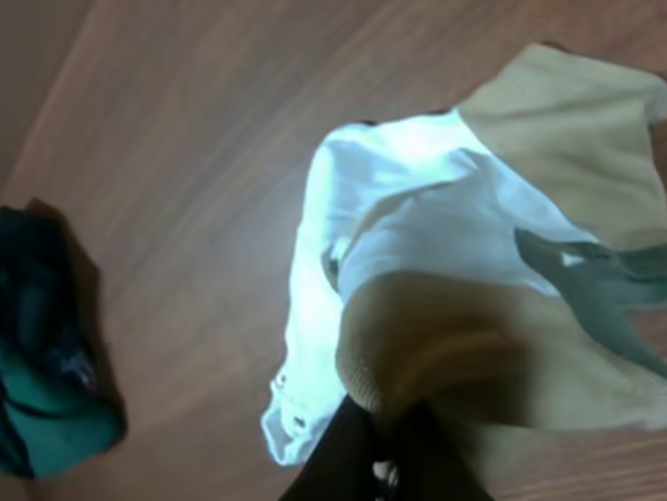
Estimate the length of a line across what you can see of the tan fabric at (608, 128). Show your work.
Physical size ≈ 6.9 cm
Edges: (549, 196), (654, 76)
Apparent size = √((654 − 549)² + (196 − 76)²) = 159 px
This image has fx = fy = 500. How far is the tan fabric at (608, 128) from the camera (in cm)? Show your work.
Depth = focal length × physical size / apparent size = 500 × 6.9 / 159 = 21.7 cm
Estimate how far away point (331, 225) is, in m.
0.308
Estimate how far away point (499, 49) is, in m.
0.254
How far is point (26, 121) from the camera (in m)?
0.569
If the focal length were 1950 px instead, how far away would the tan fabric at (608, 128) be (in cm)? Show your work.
Depth = focal length × physical size / apparent size = 1950 × 6.9 / 159 = 84.6 cm
